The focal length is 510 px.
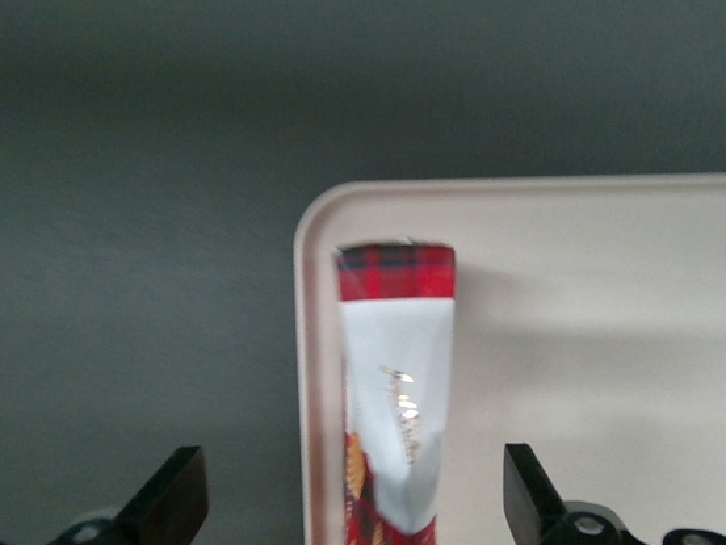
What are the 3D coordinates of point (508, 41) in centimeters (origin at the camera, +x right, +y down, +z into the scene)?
(7.6, -12.0, 26.3)

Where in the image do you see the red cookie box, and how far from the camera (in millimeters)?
[395, 424], 167 millimeters

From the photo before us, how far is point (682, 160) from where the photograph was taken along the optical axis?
0.258 metres

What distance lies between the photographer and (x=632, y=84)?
0.852 ft

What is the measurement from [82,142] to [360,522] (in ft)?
0.757

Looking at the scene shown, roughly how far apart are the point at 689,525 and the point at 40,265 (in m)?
0.363

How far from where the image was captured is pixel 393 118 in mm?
264

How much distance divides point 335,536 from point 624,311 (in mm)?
191

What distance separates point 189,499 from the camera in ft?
0.451

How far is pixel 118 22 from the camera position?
271 mm

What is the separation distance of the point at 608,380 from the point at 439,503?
0.358 feet

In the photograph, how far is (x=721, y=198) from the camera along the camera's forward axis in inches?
10.00

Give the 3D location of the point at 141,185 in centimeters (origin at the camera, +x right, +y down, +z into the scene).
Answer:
(-11.4, -4.5, 26.9)

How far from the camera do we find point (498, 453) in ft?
0.844

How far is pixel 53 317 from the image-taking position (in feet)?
0.893
